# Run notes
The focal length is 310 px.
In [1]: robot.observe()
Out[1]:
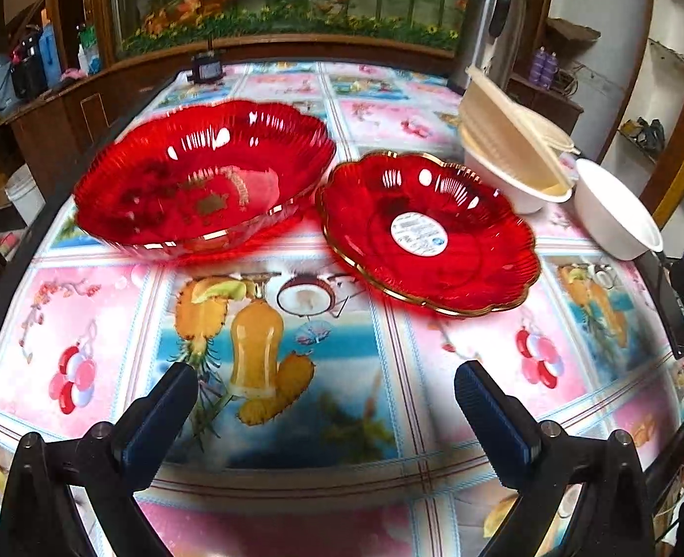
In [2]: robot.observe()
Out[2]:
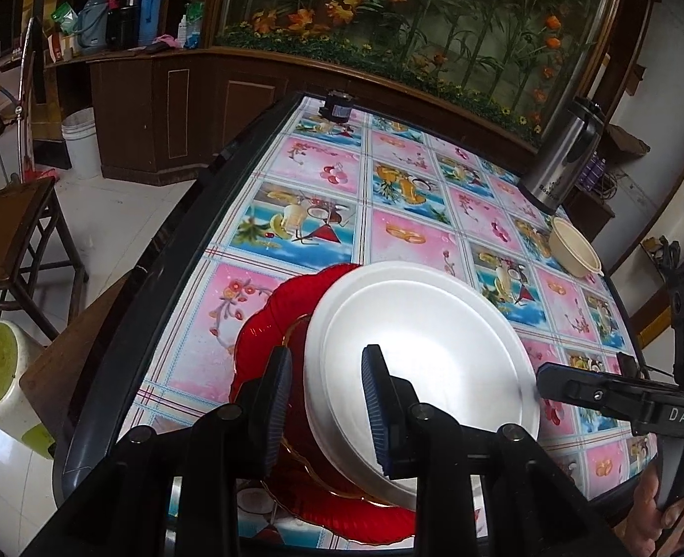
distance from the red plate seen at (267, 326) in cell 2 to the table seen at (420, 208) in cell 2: 31.8 centimetres
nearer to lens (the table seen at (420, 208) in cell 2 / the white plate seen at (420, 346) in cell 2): the white plate
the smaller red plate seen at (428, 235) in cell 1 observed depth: 22.0 centimetres
